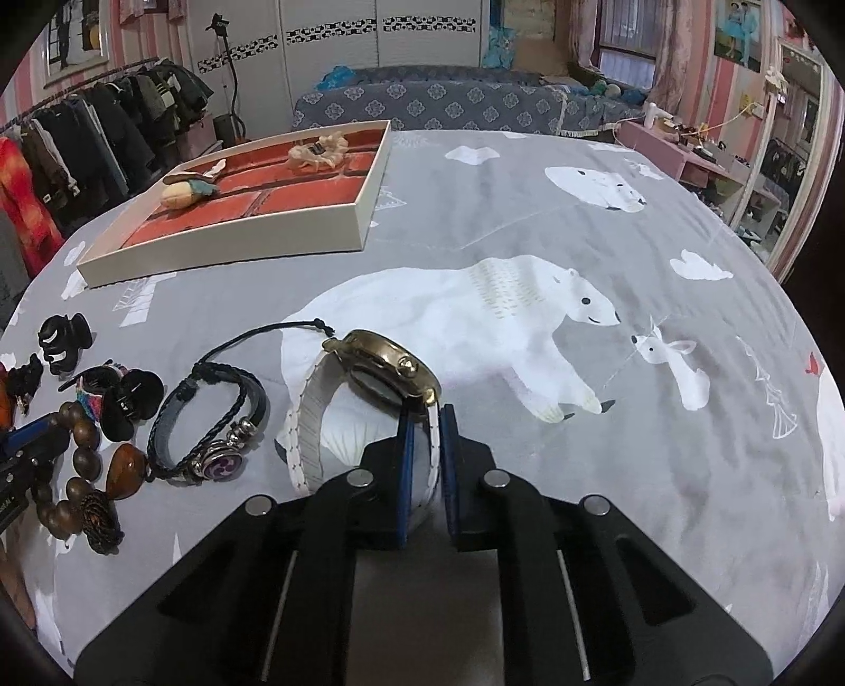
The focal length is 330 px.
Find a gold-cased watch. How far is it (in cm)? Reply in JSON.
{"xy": [376, 363], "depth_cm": 11.1}
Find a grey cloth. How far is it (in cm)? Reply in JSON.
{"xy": [658, 446], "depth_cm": 10.9}
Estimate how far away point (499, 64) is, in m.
2.382
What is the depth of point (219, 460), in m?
0.105
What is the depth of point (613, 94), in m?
1.806
